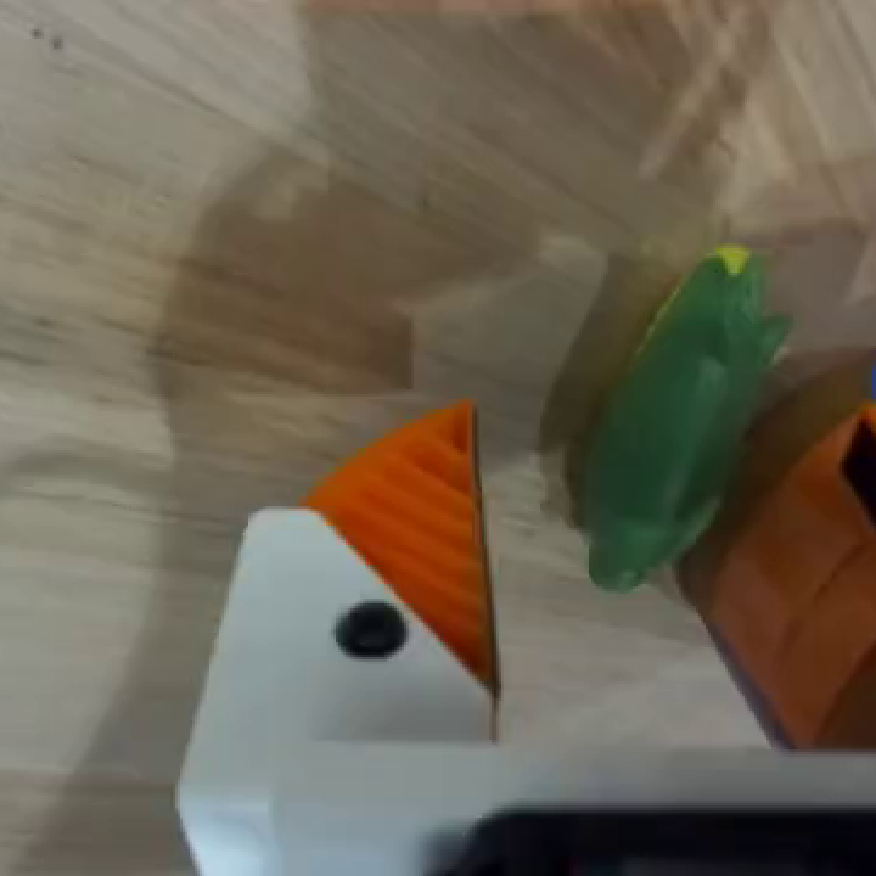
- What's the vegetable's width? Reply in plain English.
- I'd say 3.7 cm.
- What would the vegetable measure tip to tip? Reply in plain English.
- I'd guess 9.3 cm.
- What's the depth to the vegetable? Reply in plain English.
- Depth: 21.5 cm.
